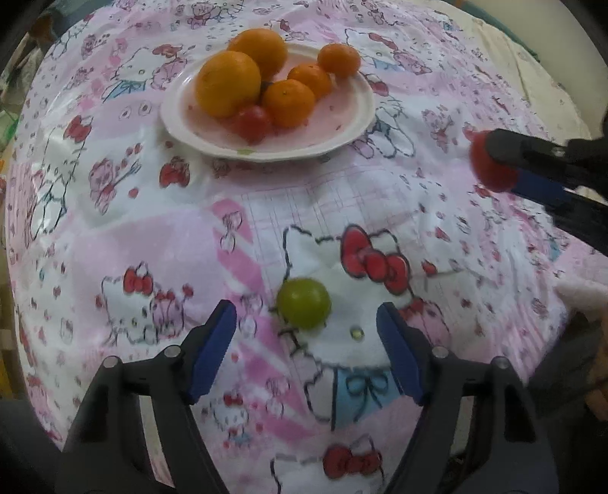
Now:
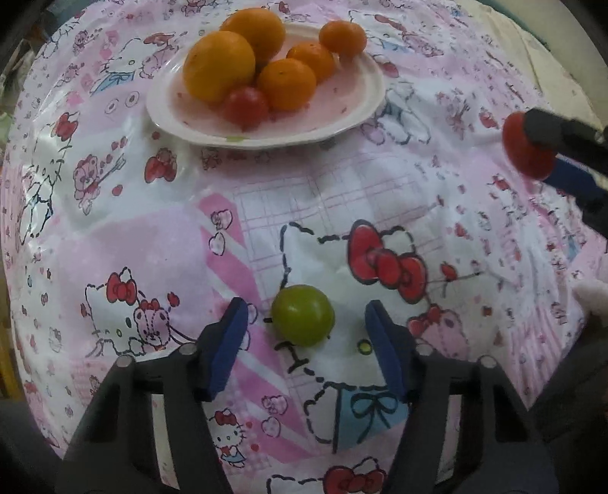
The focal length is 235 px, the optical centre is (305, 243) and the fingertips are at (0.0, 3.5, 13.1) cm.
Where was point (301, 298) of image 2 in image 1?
[302, 288]
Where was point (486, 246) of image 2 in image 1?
[465, 247]
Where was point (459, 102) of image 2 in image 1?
[444, 117]
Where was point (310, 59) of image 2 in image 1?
[310, 80]
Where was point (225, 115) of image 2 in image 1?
[233, 129]
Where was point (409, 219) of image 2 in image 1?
[394, 223]
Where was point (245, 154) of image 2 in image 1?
[252, 165]
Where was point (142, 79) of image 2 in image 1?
[153, 90]
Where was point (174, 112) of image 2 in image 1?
[186, 124]
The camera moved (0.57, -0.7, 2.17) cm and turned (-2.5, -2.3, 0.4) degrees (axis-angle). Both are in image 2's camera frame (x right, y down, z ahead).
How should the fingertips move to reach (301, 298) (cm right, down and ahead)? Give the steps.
Match in image 1: (302, 288)
Lens distortion: small
Corrected for the turn = (302, 288) rotated by (2.5, 2.3, -0.4) degrees = (312, 277)
Shift in y = 277 − 298 = -21 px
Pixels from centre = 277 − 243 = 34 px
Depth = (focal length × move down − pixels from centre × move ahead) / shift = (235 × (-0.7) − 34 × 2.17) / (-21) = (-164.5 − 73.78) / (-21) = -238.28 / (-21) = 11.3 cm
Right of the camera = (x − centre x) × depth / focal length = (301 − 305) × 11.3 / 235 = -0.2 cm
Down from the camera = (y − centre y) × depth / focal length = (298 − 243) × 11.3 / 235 = 2.6 cm
Offset = (right, down, depth) − fingertips = (-0.2, 2.6, 11.3) − (0.0, 3.5, 13.1) = (-0.2, -0.9, -1.8) cm
Between the fingers? maybe
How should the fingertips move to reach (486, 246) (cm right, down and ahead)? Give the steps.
Match in image 1: (465, 247)
Lens distortion: too large to triangulate
Depth ≈ 13.8 cm
Right of the camera ≈ 13.6 cm
Down from the camera ≈ 0.2 cm
Offset = (right, down, depth) − fingertips = (13.6, 0.2, 13.8) − (0.0, 3.5, 13.1) = (13.6, -3.3, 0.7) cm
Between the fingers? no
